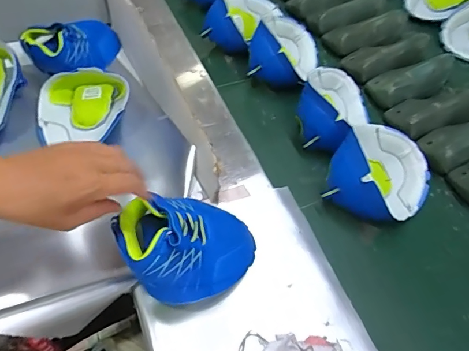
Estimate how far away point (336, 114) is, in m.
0.668
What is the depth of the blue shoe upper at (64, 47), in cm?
76.2
